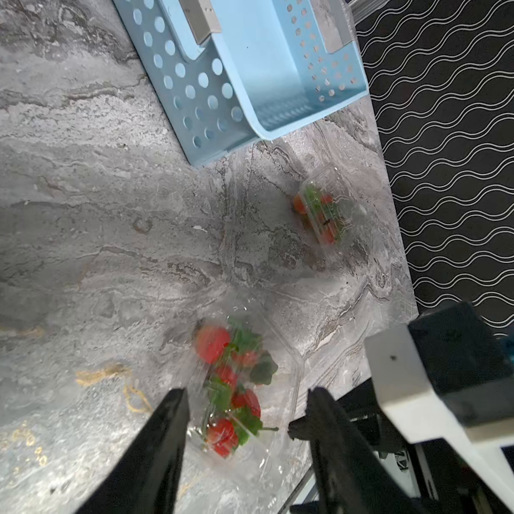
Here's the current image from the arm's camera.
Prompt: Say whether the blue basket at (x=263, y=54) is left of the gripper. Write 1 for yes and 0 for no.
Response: 0

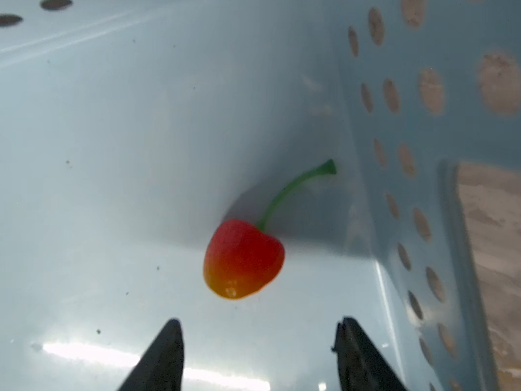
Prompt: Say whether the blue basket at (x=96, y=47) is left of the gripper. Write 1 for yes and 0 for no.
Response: 1

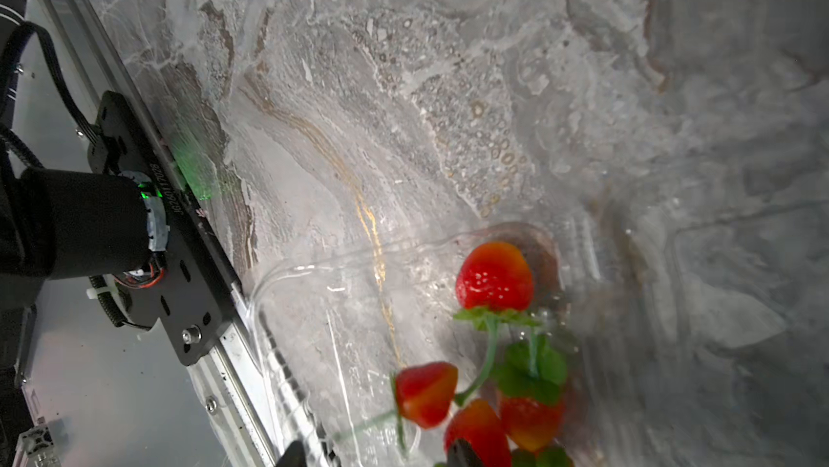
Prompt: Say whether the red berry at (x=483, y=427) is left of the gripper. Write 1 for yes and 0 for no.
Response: 0

